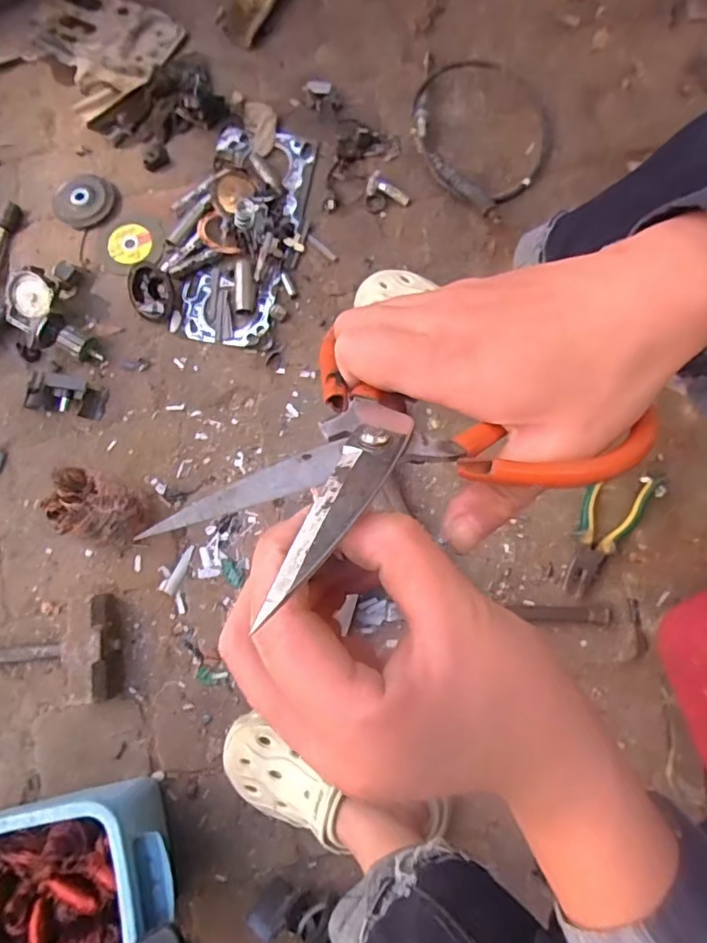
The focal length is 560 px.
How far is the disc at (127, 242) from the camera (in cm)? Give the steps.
Opposite edges: (106, 245), (153, 244)
True span: about 6.6 cm
Span in pixels = sqrt((153 - 106)^2 + (245 - 244)^2) = 47 px
Distance = focal length * true span / span in pixels = 560 * 6.6 / 47 = 78.6 cm
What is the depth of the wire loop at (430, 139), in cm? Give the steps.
Opposite edges: (482, 59), (482, 216)
True span: about 22.3 cm
Span in pixels = 216 - 59 = 157 px
Distance = focal length * true span / span in pixels = 560 * 22.3 / 157 = 79.5 cm
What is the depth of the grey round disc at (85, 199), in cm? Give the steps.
Opposite edges: (52, 202), (118, 202)
True span: about 10.0 cm
Span in pixels = 118 - 52 = 66 px
Distance = focal length * true span / span in pixels = 560 * 10.0 / 66 = 84.8 cm
